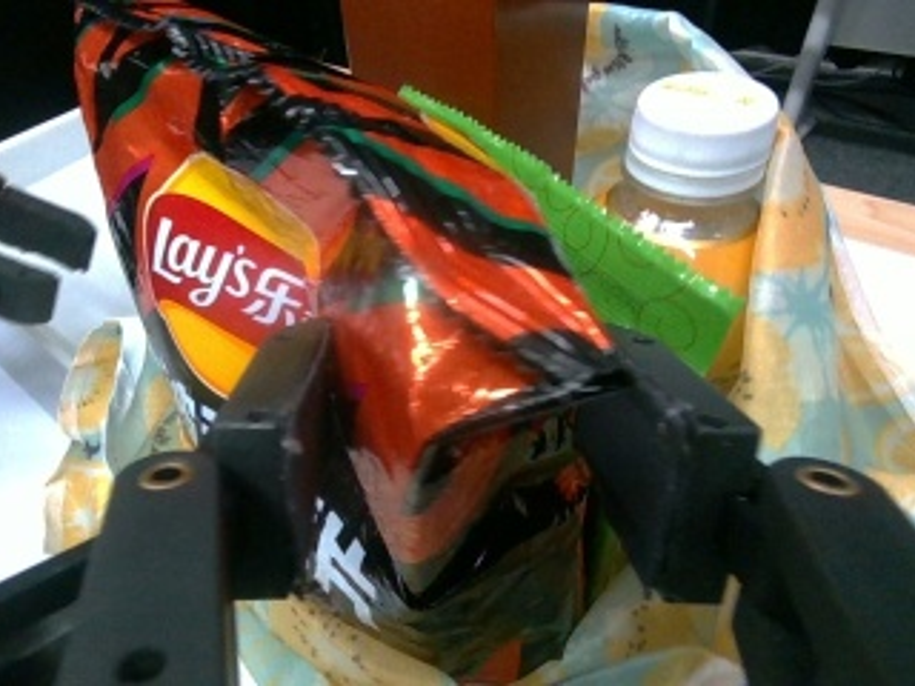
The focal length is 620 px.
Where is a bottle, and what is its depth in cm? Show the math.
Position in the image: (704, 121)
Opposite edges: (624, 165), (759, 188)
Span in the image = sqrt((759 - 624)^2 + (188 - 165)^2) = 137 px
Physical span: about 3.0 cm
Distance from the camera = focal length * physical span / span in the image = 620 * 3.0 / 137 = 13.6 cm
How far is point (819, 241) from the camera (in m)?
0.143
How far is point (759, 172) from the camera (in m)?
0.139
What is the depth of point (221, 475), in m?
0.071
